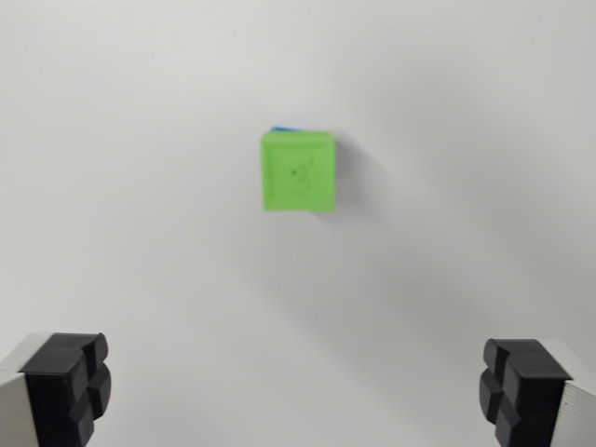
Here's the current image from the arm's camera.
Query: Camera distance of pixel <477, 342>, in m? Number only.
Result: 0.507
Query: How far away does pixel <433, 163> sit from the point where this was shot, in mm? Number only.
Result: 454
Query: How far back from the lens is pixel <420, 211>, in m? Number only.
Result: 0.467
